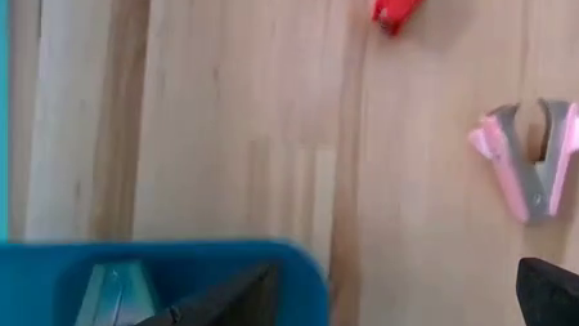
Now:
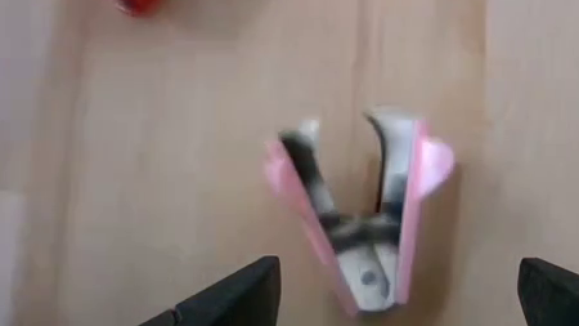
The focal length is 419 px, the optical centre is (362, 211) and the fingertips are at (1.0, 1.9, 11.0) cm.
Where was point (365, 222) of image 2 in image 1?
[531, 166]
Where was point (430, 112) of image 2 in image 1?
[567, 96]
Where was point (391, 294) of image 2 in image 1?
[546, 210]
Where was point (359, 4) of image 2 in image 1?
[523, 27]
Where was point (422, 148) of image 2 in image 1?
[575, 122]
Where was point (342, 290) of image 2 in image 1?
[517, 207]
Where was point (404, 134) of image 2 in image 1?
[563, 113]
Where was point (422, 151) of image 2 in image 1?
[575, 124]
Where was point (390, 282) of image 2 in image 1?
[546, 203]
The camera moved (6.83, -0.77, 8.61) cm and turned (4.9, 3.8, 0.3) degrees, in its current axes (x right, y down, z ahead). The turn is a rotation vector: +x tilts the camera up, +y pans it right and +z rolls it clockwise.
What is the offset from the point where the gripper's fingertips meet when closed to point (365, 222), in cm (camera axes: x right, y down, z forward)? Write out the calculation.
In image 1: (531, 166)
Lens distortion: small
Corrected for the turn = (531, 166) rotated by (-4.9, -3.8, -0.3) degrees = (499, 202)
Parallax in x = 499 - 365 = 134 px
Pixels from centre = 499 - 362 = 137 px
Depth = (focal length · move right - pixels from centre · move ahead) / parallax = (419 · 6.83 - 137 · 8.61) / 134 = (2861.77 - 1179.57) / 134 = 1682.2 / 134 = 12.6 cm
Right of the camera = (x - centre x) · depth / focal length = (365 - 362) · 12.6 / 419 = 0.1 cm
Down from the camera = (y - centre y) · depth / focal length = (222 - 211) · 12.6 / 419 = 0.3 cm
Offset = (right, down, depth) - fingertips = (0.1, 0.3, 12.6) - (1.0, 1.9, 11.0) = (-0.9, -1.6, 1.6) cm
Would the fingertips close on that exact spot? no
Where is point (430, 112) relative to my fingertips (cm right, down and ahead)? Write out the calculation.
In image 1: (567, 96)
Lens distortion: small
Corrected for the turn = (567, 96) rotated by (-4.9, -3.8, -0.3) degrees = (530, 136)
Parallax in x = 530 - 430 = 100 px
Pixels from centre = 530 - 362 = 168 px
Depth = (focal length · move right - pixels from centre · move ahead) / parallax = (419 · 6.83 - 168 · 8.61) / 100 = (2861.77 - 1446.48) / 100 = 1415.29 / 100 = 14.2 cm
Right of the camera = (x - centre x) · depth / focal length = (430 - 362) · 14.2 / 419 = 2.3 cm
Down from the camera = (y - centre y) · depth / focal length = (112 - 211) · 14.2 / 419 = -3.4 cm
Offset = (right, down, depth) - fingertips = (2.3, -3.4, 14.2) - (1.0, 1.9, 11.0) = (1.3, -5.3, 3.2) cm
Would the fingertips close on that exact spot? no
